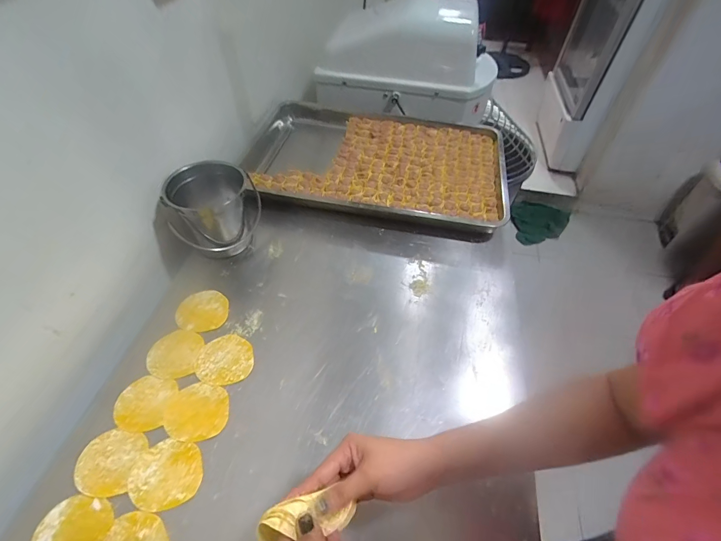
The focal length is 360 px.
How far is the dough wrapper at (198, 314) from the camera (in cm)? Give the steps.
Opposite edges: (176, 311), (229, 311)
Physical size ~ 8.9 cm
Size in the image = 229 - 176 = 53 px
Depth = focal length * physical size / size in the image = 360 * 8.9 / 53 = 60.5 cm
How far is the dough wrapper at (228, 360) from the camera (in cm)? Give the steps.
Opposite edges: (197, 360), (254, 360)
Physical size ~ 8.7 cm
Size in the image = 254 - 197 = 57 px
Depth = focal length * physical size / size in the image = 360 * 8.7 / 57 = 54.9 cm
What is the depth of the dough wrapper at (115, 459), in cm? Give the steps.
Opposite edges: (124, 430), (90, 496)
Physical size ~ 9.4 cm
Size in the image = sqrt((124 - 90)**2 + (496 - 430)**2) = 74 px
Depth = focal length * physical size / size in the image = 360 * 9.4 / 74 = 45.7 cm
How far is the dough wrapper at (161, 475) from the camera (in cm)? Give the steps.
Opposite edges: (129, 477), (203, 476)
Physical size ~ 9.2 cm
Size in the image = sqrt((203 - 129)**2 + (477 - 476)**2) = 74 px
Depth = focal length * physical size / size in the image = 360 * 9.2 / 74 = 44.8 cm
